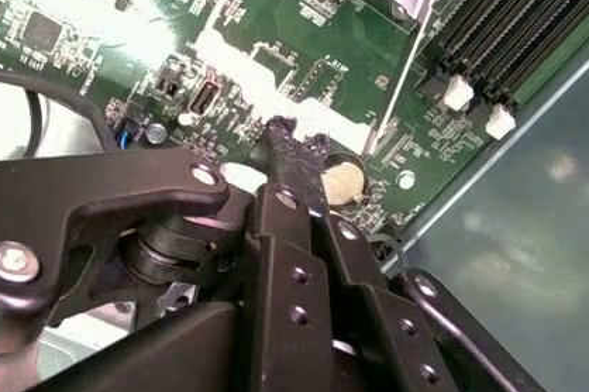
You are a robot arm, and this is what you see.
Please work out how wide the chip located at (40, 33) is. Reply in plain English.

Maybe 1.2 centimeters.

